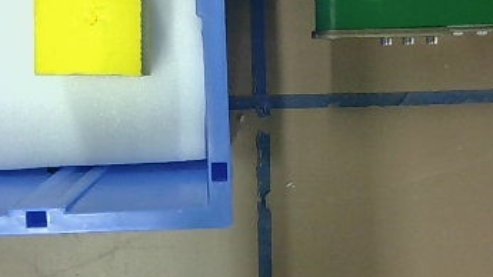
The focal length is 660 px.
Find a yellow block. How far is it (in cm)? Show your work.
Pixel: (86, 14)
Edge pixels: (35, 24), (140, 24)
Size in the image = 140 - 35 = 105 px
Real size ≈ 6.2 cm
Depth = focal length × real size / size in the image = 660 × 6.2 / 105 = 39.0 cm
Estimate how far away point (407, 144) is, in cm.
48.5
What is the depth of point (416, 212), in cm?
48.9
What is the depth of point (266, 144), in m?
0.483
